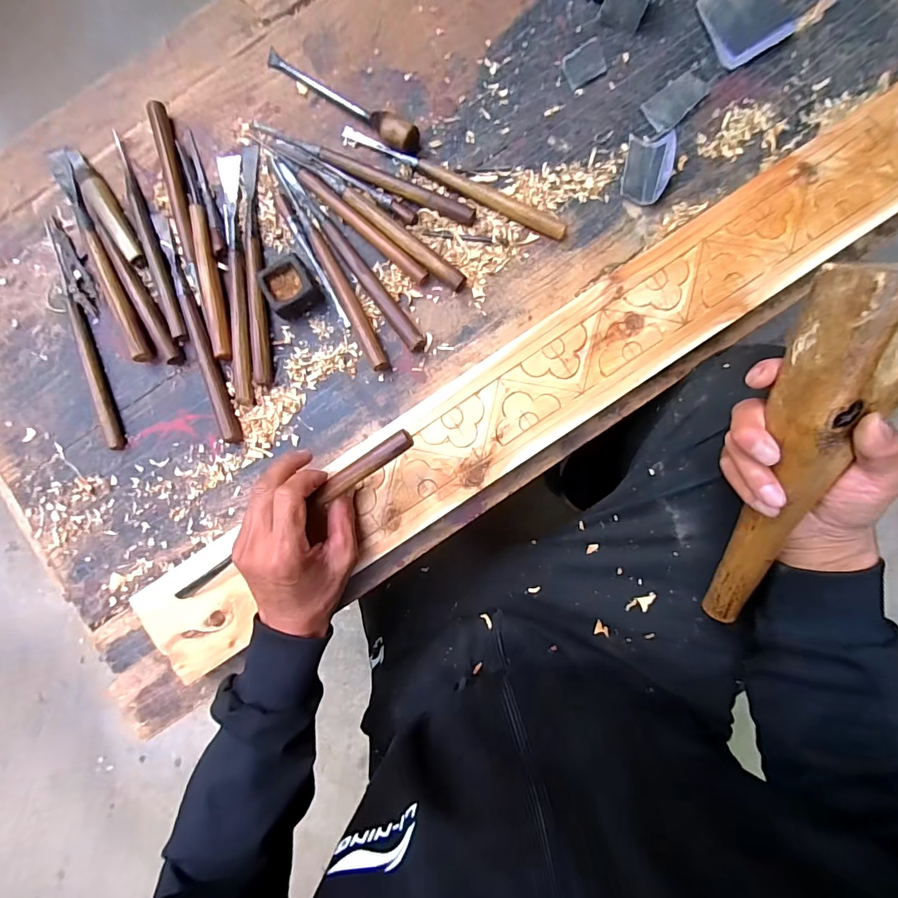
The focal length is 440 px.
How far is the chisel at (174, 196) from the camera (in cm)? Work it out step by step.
Edge pixels: (152, 99), (199, 294)
True size ≈ 20.5 cm
Size in pixels = √((199 − 152)² + (294 − 99)²) = 201 px
Depth = focal length × true size / size in pixels = 440 × 20.5 / 201 = 44.9 cm
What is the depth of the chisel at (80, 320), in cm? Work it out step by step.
Edge pixels: (55, 215), (115, 451)
True size ≈ 25.4 cm
Size in pixels = √((115 − 55)² + (451 − 215)²) = 244 px
Depth = focal length × true size / size in pixels = 440 × 25.4 / 244 = 45.8 cm
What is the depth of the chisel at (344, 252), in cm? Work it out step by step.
Edge pixels: (274, 172), (423, 349)
True size ≈ 23.1 cm
Size in pixels = √((423 − 274)² + (349 − 172)²) = 231 px
Depth = focal length × true size / size in pixels = 440 × 23.1 / 231 = 44.0 cm
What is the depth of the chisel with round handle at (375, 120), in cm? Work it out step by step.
Edge pixels: (267, 64), (421, 146)
True size ≈ 17.6 cm
Size in pixels = √((421 − 267)² + (146 − 64)²) = 174 px
Depth = focal length × true size / size in pixels = 440 × 17.6 / 174 = 44.5 cm
